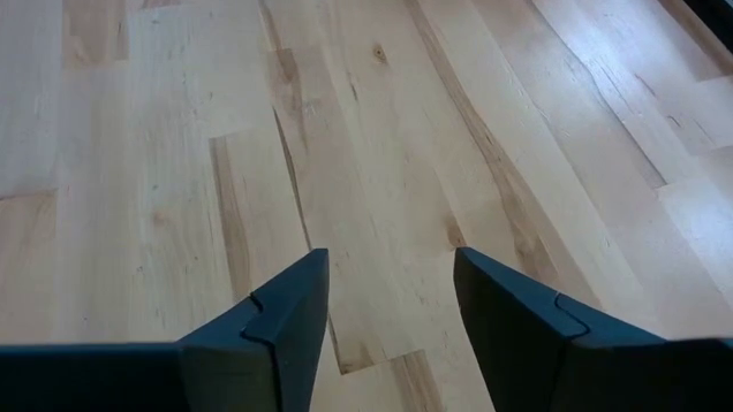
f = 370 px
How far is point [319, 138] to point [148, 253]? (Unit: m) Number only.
0.119
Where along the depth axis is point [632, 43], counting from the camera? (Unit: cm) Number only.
29.6
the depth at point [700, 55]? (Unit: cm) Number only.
29.4
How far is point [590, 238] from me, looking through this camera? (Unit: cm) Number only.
22.3
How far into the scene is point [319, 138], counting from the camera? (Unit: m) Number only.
0.240
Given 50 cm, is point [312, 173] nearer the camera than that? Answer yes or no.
yes
